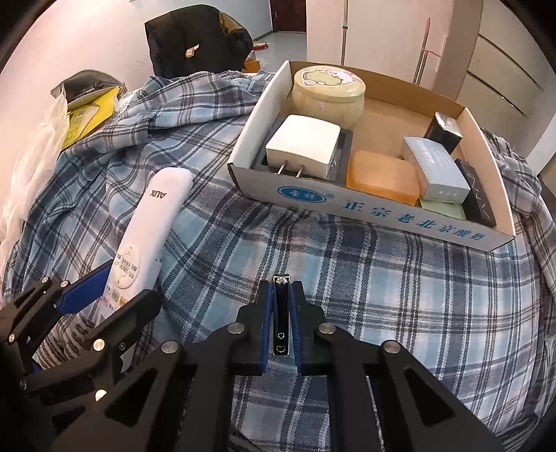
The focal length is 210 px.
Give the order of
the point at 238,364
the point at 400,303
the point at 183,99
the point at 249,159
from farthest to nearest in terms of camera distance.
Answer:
the point at 183,99 → the point at 249,159 → the point at 400,303 → the point at 238,364

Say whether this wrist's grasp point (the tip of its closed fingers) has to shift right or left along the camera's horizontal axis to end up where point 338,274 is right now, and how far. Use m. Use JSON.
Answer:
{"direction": "right", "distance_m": 0.039}

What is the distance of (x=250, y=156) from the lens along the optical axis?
0.494 feet

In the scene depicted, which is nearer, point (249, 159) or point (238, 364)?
point (238, 364)

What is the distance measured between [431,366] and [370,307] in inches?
2.80

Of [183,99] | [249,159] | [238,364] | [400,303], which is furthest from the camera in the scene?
[183,99]

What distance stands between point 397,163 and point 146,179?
222mm

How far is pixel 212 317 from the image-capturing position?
127 mm

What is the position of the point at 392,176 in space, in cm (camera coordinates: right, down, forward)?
(8.8, -4.2, 14.1)

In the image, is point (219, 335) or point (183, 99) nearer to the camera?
point (219, 335)

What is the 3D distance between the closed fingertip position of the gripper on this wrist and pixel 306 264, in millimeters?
25

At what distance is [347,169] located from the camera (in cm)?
14.6

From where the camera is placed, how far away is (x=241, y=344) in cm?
7.4

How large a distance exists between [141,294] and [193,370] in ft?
0.193

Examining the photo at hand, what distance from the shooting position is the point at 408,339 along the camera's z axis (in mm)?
111

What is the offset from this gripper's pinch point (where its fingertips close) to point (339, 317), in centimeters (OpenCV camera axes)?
(3.8, 1.7, -0.6)

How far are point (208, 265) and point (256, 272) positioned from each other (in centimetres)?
3.5

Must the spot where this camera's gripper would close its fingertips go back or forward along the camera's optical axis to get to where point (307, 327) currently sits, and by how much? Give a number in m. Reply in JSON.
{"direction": "back", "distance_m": 0.046}

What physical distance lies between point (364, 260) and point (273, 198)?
0.077 metres

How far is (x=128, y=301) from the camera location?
91mm

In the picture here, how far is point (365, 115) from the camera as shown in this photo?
7.80 inches

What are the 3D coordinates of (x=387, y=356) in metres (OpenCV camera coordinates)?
(0.040, 0.045, 0.060)

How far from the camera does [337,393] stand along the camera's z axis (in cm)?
4.8

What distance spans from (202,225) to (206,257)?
0.090ft

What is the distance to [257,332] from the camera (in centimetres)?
7.9

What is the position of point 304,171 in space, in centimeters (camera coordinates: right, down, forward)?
(1.9, -4.2, 14.4)

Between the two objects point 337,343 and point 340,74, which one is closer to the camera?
point 337,343
